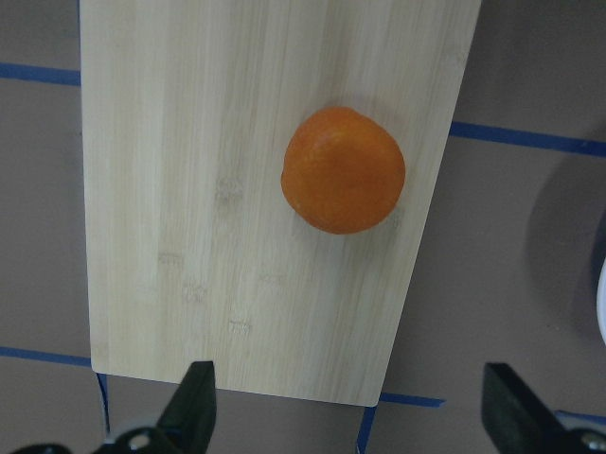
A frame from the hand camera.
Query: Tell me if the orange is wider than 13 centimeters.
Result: No.
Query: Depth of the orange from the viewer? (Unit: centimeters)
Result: 23.6 centimeters.
